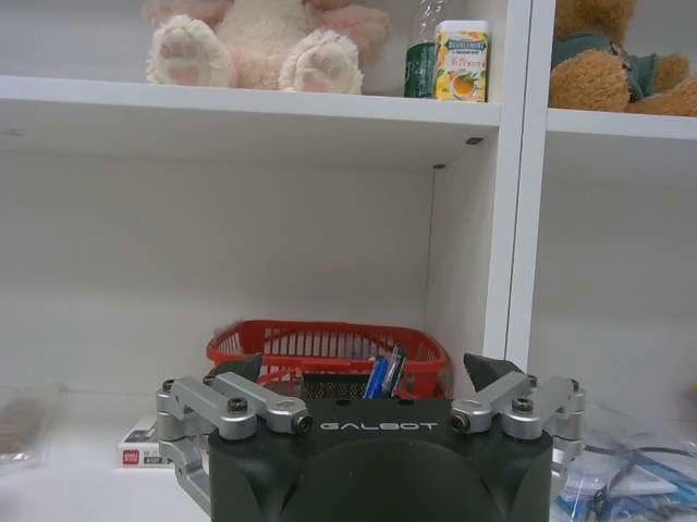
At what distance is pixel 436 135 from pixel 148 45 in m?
0.424

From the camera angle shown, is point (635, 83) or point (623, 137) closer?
point (623, 137)

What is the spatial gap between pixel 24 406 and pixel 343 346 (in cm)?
38.7

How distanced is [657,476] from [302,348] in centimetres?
39.8

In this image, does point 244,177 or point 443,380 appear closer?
point 443,380

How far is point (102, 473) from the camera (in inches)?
15.57

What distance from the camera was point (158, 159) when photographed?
0.567 m

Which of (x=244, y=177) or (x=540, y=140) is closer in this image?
(x=540, y=140)

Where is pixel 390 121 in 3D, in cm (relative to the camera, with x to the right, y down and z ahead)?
(3.8, -11.5, 34.0)

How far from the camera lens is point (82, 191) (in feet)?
1.868

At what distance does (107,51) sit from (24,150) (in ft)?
0.553

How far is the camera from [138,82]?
1.842 ft

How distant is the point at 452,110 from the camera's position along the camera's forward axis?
1.100 feet

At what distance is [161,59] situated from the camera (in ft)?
1.132

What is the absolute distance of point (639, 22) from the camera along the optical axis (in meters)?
0.560

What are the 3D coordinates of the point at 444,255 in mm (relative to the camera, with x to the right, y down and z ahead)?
(118, -12, 496)

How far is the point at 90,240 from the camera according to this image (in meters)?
0.574

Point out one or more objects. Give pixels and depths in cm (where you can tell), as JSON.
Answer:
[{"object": "pink plush", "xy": [261, 44], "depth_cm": 41.6}, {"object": "basket", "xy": [327, 350]}]
